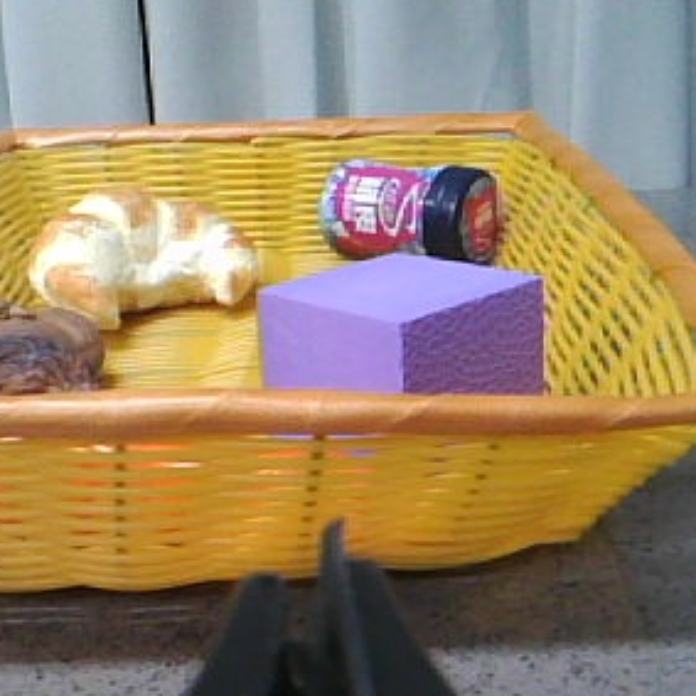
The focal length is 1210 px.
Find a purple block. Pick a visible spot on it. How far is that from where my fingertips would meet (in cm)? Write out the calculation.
Where the fingertips would meet: pixel (320, 662), depth ≈ 11.7 cm
Purple block: pixel (402, 325), depth ≈ 30.7 cm
Forward = object depth − fingertip depth = 30.7 − 11.7 = 19.0 cm
Right of the fingertips ≈ 2.5 cm
Down from the fingertips ≈ -3.3 cm
Straight-line distance = √(forward² + right² + down²) = √(19.0² + 2.5² + (-3.3)²) = 19.4 cm
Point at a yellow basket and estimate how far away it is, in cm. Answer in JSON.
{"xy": [178, 470], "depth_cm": 27.9}
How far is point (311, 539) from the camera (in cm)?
29.7
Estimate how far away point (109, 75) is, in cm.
74.7
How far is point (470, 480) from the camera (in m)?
0.286
